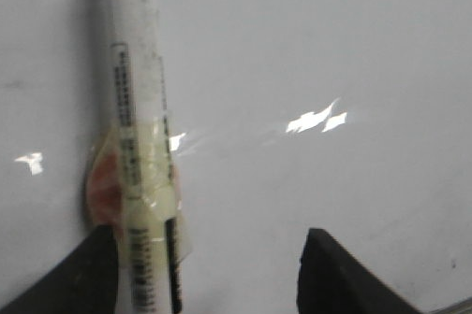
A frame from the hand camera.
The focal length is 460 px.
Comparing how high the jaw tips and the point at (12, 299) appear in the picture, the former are higher.
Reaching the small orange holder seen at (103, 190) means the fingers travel 30 millimeters to the left, 10 millimeters up and 18 millimeters forward.
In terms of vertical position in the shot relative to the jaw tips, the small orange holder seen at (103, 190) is further up.
